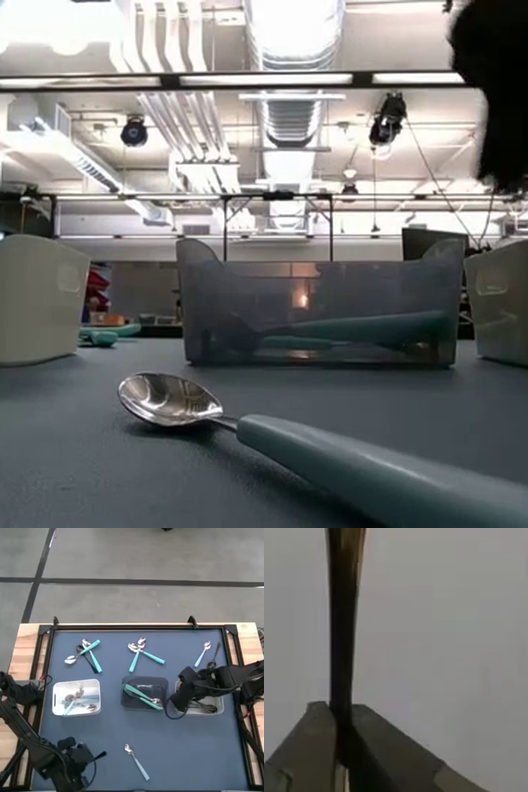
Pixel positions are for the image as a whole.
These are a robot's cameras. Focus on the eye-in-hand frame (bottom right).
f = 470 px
<question>For this image, is the surface at (456,628) less than 300 millimetres away from the camera?
(1) No
(2) Yes</question>
<answer>(2)</answer>
<question>Give me the direct distance from the surface at (273,785) to the surface at (456,628).
(1) 111 millimetres
(2) 73 millimetres
(3) 48 millimetres
(4) 169 millimetres</question>
<answer>(1)</answer>
<question>Give me the range from the camera to the surface at (286,667).
(1) 332 millimetres
(2) 146 millimetres
(3) 501 millimetres
(4) 220 millimetres</question>
<answer>(2)</answer>
<question>What depth does the camera see the surface at (455,788) at?
(1) 70 millimetres
(2) 170 millimetres
(3) 109 millimetres
(4) 45 millimetres</question>
<answer>(1)</answer>
<question>What's nearer the camera in this picture, the surface at (273,785) or the surface at (511,576)?
(1) the surface at (511,576)
(2) the surface at (273,785)</question>
<answer>(2)</answer>
<question>Need depth of the surface at (492,566) from the camera.
(1) 352 millimetres
(2) 735 millimetres
(3) 169 millimetres</question>
<answer>(3)</answer>
<question>camera to the surface at (450,597) distance pls
(1) 164 millimetres
(2) 114 millimetres
(3) 237 millimetres</question>
<answer>(1)</answer>
